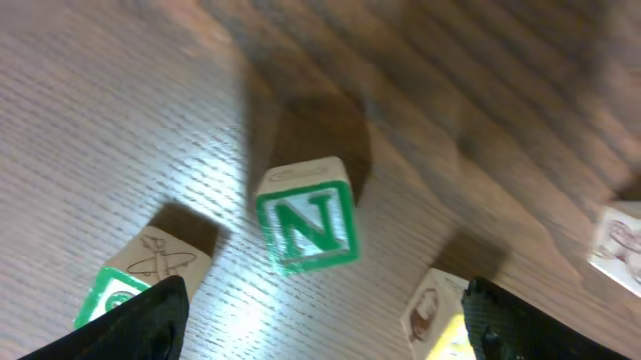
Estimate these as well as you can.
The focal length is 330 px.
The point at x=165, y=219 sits 13.2 cm from the camera.
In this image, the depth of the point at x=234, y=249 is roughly 13.7 cm.
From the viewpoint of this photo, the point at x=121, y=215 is 13.1 cm away.
